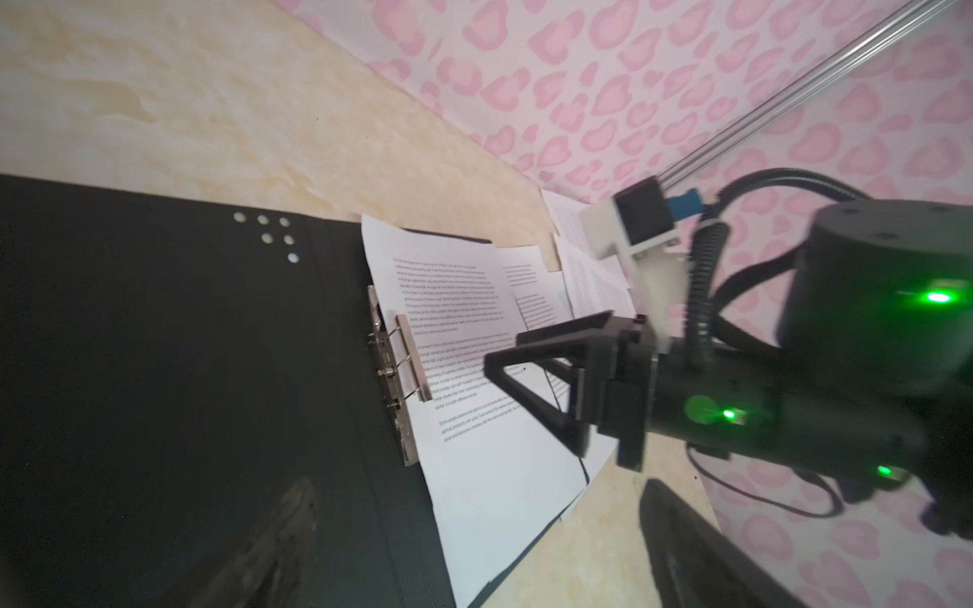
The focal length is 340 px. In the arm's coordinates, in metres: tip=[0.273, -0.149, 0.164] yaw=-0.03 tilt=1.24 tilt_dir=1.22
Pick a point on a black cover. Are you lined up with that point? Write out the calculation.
Black cover: pixel (190, 385)
Going straight down, the gripper lands at: (279, 541)
Gap right in the picture ≈ -0.067 m
Gap up in the picture ≈ 0.064 m
Picture right, in the arm's axes = (cos(yaw), sin(yaw)) = (cos(-0.03), sin(-0.03)) = (1.000, -0.030)
Picture up, in the arm's axes = (-sin(yaw), cos(yaw)) = (0.030, 1.000)
Move = gap right × picture right + gap up × picture up = -0.067 × (1.000, -0.030) + 0.064 × (0.030, 1.000) = (-0.065, 0.066) m
Target = tip + move = (0.273, -0.149) + (-0.065, 0.066) = (0.208, -0.083) m
Length of the move = √((-0.065)² + 0.066²) = 0.093 m
Lined up (within 0.02 m)? 0.093 ≥ 0.02, so no
